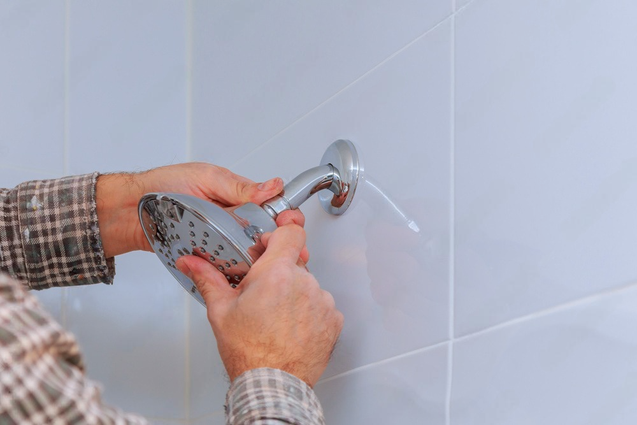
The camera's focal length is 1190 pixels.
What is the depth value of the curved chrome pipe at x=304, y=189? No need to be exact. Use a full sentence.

The depth of the curved chrome pipe at x=304, y=189 is 105 centimeters.

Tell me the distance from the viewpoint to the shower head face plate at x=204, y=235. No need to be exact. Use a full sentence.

The distance from the camera to the shower head face plate at x=204, y=235 is 97 centimeters.

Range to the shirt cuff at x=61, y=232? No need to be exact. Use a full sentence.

The camera depth at the shirt cuff at x=61, y=232 is 117 centimeters.

